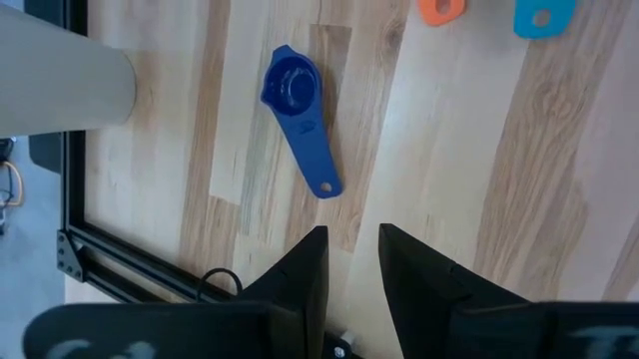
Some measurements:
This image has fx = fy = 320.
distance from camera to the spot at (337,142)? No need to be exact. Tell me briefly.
Roughly 285 millimeters.
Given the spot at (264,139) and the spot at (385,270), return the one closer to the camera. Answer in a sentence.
The spot at (385,270) is the nearer one.
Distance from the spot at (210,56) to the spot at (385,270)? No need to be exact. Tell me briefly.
About 313 millimeters, straight-line.
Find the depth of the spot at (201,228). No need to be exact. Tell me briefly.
368 millimeters.
